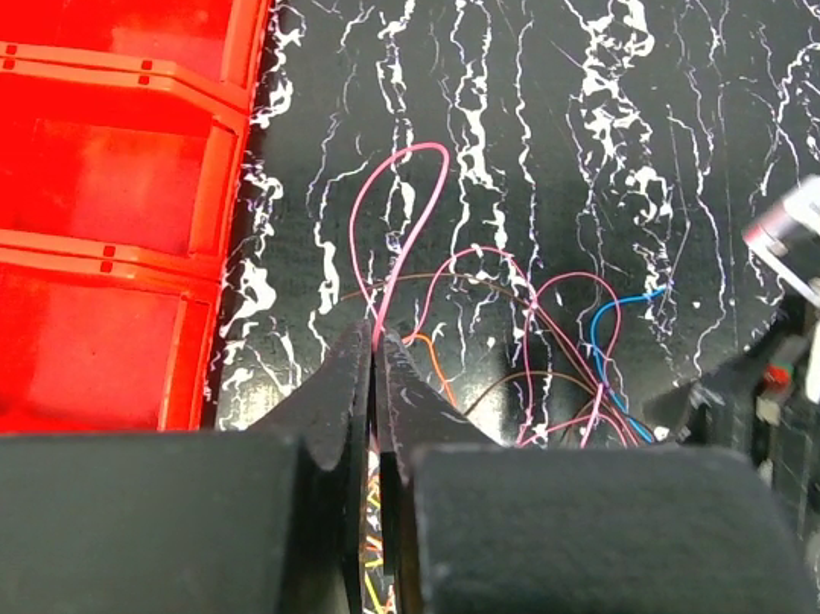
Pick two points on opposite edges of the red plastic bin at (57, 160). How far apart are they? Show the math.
Real size ≈ 12.0 cm
Edge pixels: (68, 254), (97, 70)
Size in pixels = √((97 - 68)² + (254 - 70)²) = 186 px
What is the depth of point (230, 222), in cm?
41.5
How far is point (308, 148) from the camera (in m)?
0.45
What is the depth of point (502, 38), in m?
0.47
